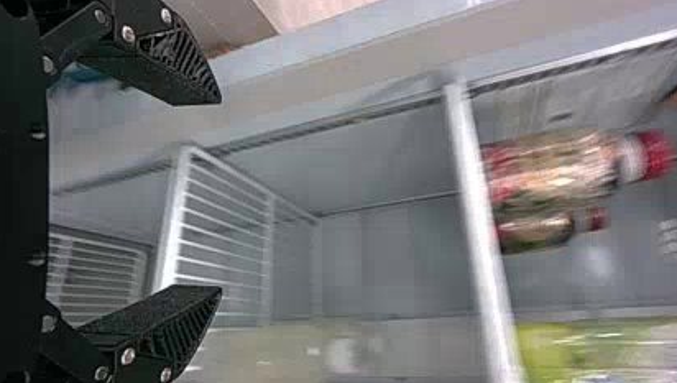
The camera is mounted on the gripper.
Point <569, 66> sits 293 millimetres from the camera.
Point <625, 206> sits 508 millimetres from the camera.
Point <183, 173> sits 374 millimetres from the camera.
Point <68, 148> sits 401 millimetres from the camera.
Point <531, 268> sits 533 millimetres from the camera.
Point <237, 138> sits 392 millimetres from the camera.
